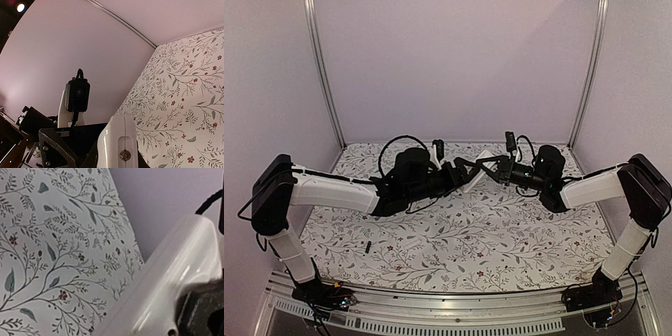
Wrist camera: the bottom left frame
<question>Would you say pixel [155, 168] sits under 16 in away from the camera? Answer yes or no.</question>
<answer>no</answer>
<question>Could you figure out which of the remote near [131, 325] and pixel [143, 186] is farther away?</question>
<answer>pixel [143, 186]</answer>
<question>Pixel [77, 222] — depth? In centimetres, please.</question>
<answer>48.7 cm</answer>
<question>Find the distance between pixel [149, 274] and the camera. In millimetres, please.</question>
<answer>102 mm</answer>
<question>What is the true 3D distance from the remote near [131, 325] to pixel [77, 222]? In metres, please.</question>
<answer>0.412 m</answer>
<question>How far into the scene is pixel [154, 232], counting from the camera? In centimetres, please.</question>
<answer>70.5 cm</answer>
